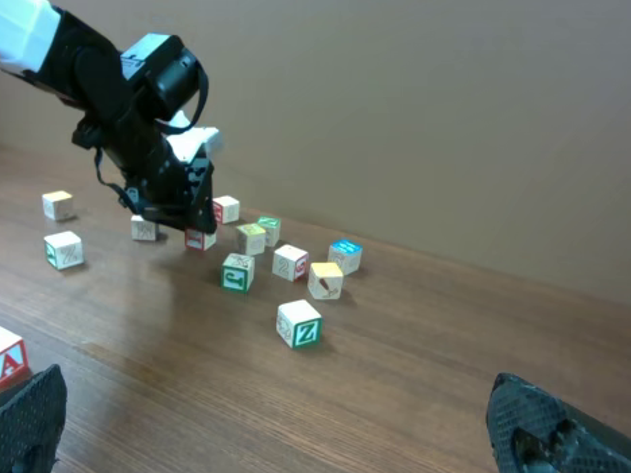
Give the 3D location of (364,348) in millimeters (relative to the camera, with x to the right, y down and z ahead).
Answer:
(45, 105, 417)

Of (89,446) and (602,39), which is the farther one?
(602,39)

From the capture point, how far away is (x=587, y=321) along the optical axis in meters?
0.518

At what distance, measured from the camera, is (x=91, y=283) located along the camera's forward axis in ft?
1.466

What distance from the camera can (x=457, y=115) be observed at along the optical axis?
55.8cm

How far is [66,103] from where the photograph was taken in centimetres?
35.9

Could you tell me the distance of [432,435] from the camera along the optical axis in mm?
333

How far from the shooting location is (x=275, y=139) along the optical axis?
25.71 inches

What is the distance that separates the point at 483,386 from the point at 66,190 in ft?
2.132

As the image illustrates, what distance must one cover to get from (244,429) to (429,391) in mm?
160

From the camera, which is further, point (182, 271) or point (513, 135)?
point (513, 135)

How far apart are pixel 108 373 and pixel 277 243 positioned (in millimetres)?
302

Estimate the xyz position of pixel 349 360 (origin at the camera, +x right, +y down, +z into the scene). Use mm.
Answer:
(30, 111, 397)

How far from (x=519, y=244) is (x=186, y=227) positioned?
42.5 cm

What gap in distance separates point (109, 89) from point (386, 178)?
0.384 meters

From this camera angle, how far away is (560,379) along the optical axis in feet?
1.368

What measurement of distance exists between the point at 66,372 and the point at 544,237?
0.553 metres

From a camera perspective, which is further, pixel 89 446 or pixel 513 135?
pixel 513 135

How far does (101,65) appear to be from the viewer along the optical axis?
1.086ft

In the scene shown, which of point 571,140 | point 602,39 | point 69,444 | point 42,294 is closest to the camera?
point 69,444

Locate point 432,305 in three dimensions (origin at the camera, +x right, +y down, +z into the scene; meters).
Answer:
(0.129, 0.077, 0.504)

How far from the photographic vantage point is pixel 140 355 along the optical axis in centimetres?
36.1

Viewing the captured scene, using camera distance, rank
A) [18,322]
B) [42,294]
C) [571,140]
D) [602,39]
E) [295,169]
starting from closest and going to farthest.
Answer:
[18,322]
[42,294]
[602,39]
[571,140]
[295,169]
